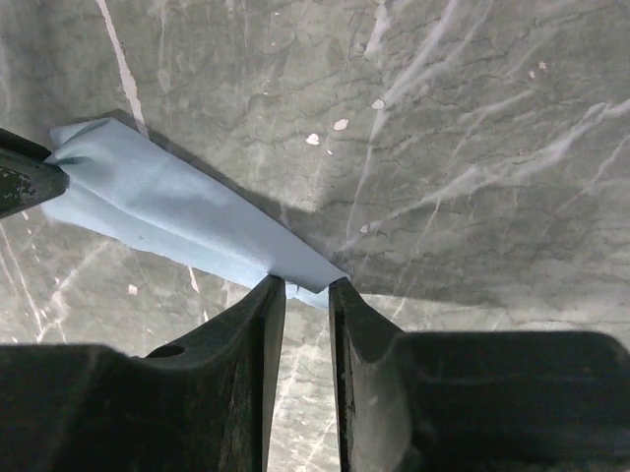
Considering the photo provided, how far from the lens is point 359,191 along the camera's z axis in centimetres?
12.9

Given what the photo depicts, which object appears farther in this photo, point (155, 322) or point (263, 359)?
point (155, 322)

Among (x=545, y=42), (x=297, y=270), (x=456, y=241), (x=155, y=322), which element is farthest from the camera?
(x=155, y=322)

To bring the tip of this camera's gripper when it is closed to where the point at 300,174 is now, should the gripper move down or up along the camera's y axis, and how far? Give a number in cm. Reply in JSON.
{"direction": "up", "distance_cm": 3.7}

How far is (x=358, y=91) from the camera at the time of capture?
114mm

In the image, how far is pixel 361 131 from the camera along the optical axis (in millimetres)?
119

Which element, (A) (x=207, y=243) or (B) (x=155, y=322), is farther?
(B) (x=155, y=322)

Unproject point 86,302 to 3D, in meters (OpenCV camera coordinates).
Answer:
(-0.139, 0.041, 0.225)

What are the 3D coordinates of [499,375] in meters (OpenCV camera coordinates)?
(0.015, 0.012, 0.032)

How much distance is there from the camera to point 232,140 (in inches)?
5.37

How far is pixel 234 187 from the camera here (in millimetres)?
146

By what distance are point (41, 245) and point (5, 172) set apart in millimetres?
86

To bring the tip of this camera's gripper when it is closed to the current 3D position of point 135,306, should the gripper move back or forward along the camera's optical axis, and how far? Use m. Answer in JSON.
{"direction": "forward", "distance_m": 0.060}

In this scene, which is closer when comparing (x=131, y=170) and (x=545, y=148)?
(x=545, y=148)

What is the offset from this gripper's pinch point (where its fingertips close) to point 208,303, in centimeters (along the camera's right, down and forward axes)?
(-5.2, 1.7, 3.7)

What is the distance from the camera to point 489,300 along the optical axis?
0.437 feet

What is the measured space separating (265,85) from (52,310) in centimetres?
21.8

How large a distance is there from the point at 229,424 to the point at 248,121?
9.7 cm

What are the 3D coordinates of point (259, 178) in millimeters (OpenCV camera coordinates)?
(-23, -20, 140)

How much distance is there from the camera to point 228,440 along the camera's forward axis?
66 mm

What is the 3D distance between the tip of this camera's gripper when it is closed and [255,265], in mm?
23

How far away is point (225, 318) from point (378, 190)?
6.3cm

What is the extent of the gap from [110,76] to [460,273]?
144 millimetres

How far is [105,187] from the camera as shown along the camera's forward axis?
0.153 meters

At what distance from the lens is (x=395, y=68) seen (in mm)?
107

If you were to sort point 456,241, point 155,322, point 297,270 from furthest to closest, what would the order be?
point 155,322 > point 297,270 > point 456,241

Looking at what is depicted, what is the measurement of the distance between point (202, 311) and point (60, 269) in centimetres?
9.4
